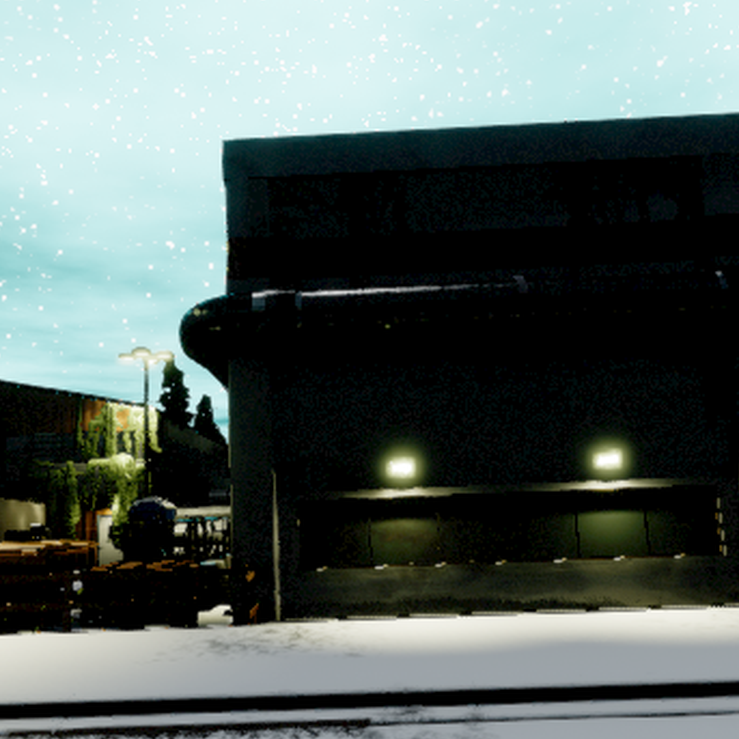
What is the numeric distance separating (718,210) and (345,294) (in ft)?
29.0

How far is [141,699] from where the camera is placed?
8.15 m

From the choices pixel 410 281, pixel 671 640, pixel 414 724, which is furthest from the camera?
pixel 410 281

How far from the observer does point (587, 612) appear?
14.6 meters

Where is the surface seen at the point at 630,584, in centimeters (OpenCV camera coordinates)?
(547, 461, 1491)

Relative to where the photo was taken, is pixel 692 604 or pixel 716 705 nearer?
pixel 716 705

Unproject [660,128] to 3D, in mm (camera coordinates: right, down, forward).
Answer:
(6681, -5565, 16731)

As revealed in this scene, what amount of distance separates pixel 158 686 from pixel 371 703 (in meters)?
2.83

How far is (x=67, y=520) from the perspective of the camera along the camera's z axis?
1220 inches

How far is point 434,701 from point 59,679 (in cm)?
519

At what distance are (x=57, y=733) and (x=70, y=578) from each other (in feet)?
19.5

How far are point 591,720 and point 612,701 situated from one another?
0.61 m

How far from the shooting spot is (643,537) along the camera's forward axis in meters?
15.2

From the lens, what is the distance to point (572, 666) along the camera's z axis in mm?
9324

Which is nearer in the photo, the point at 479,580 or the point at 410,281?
the point at 479,580

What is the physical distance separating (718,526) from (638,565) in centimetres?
195

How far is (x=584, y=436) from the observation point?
15.5 meters

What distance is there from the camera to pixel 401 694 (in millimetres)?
8284

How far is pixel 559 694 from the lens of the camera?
27.4 feet

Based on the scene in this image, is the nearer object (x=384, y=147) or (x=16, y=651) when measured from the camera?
(x=16, y=651)

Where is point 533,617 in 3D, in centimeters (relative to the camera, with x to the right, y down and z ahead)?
(310, 480, 1337)

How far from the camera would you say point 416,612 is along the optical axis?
1462cm

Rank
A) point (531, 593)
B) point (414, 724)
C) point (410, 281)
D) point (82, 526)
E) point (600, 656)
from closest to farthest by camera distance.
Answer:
point (414, 724), point (600, 656), point (531, 593), point (410, 281), point (82, 526)
